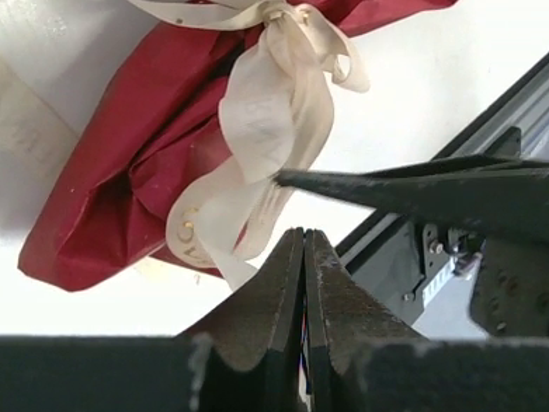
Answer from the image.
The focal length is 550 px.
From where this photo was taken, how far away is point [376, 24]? The camera is 264 millimeters from point [376, 24].
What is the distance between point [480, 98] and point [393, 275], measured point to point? I get 196 millimeters.
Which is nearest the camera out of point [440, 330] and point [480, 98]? Going with point [480, 98].
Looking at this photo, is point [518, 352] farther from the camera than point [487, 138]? no
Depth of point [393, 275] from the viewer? That's 505 millimeters.
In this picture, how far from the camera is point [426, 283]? Somewhere near 556 millimeters.
